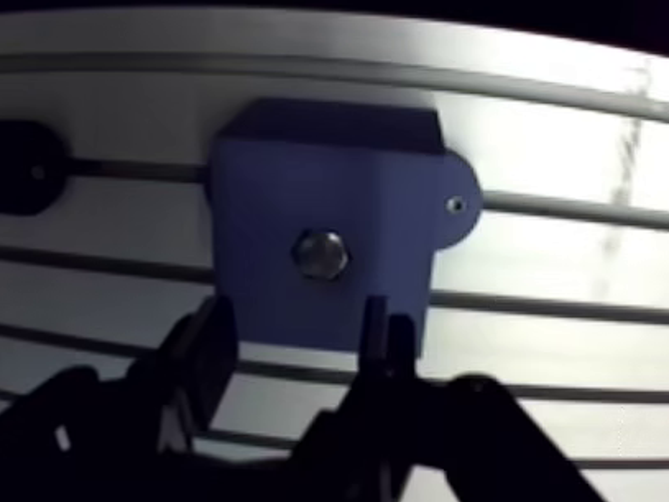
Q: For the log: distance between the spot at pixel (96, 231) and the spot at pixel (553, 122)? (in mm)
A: Roughly 217mm.
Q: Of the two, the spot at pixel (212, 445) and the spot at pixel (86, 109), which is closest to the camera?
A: The spot at pixel (86, 109).
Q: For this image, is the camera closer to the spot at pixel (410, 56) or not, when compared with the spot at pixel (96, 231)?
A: Yes.
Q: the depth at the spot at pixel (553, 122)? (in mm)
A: Roughly 247mm.
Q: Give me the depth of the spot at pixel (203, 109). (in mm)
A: Roughly 263mm.
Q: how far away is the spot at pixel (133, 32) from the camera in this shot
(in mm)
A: Roughly 252mm.
